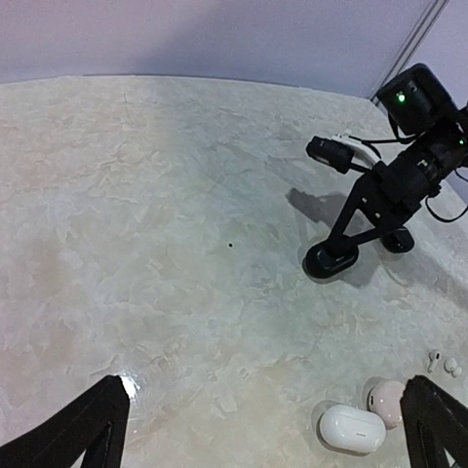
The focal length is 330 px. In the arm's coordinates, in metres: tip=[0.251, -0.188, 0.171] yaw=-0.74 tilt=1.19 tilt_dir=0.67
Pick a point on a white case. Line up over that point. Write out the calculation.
White case: pixel (352, 430)
Spot straight below the gripper: (175, 437)
Error right in the image ≈ 0.143 m
Error up in the image ≈ 0.010 m
Image right, in the arm's axes = (cos(yaw), sin(yaw)) = (cos(-0.74), sin(-0.74)) = (0.738, -0.674)
Image up, in the arm's axes = (-sin(yaw), cos(yaw)) = (0.674, 0.738)
Move = error right × image right + error up × image up = 0.143 × (0.738, -0.674) + 0.010 × (0.674, 0.738) = (0.112, -0.089) m
Goal = tip + move = (0.251, -0.188) + (0.112, -0.089) = (0.363, -0.277) m
Distance to move = √(0.112² + (-0.089)²) = 0.143 m
Lined up to begin with (within 0.02 m)? 0.143 ≥ 0.02, so no
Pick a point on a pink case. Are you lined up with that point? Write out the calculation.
Pink case: pixel (386, 402)
Spot straight below the gripper: (175, 437)
Error right in the image ≈ 0.189 m
Error up in the image ≈ 0.036 m
Image right, in the arm's axes = (cos(yaw), sin(yaw)) = (cos(-0.74), sin(-0.74)) = (0.738, -0.674)
Image up, in the arm's axes = (-sin(yaw), cos(yaw)) = (0.674, 0.738)
Move = error right × image right + error up × image up = 0.189 × (0.738, -0.674) + 0.036 × (0.674, 0.738) = (0.164, -0.101) m
Goal = tip + move = (0.251, -0.188) + (0.164, -0.101) = (0.415, -0.289) m
Distance to move = √(0.164² + (-0.101)²) = 0.193 m
Lined up (within 0.02 m)? 0.193 ≥ 0.02, so no
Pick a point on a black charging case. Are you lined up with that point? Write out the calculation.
Black charging case: pixel (330, 258)
Spot straight below the gripper: (175, 437)
Error right in the image ≈ 0.137 m
Error up in the image ≈ 0.191 m
Image right, in the arm's axes = (cos(yaw), sin(yaw)) = (cos(-0.74), sin(-0.74)) = (0.738, -0.674)
Image up, in the arm's axes = (-sin(yaw), cos(yaw)) = (0.674, 0.738)
Move = error right × image right + error up × image up = 0.137 × (0.738, -0.674) + 0.191 × (0.674, 0.738) = (0.230, 0.049) m
Goal = tip + move = (0.251, -0.188) + (0.230, 0.049) = (0.481, -0.139) m
Distance to move = √(0.230² + 0.049²) = 0.235 m
Lined up (within 0.02 m)? 0.235 ≥ 0.02, so no
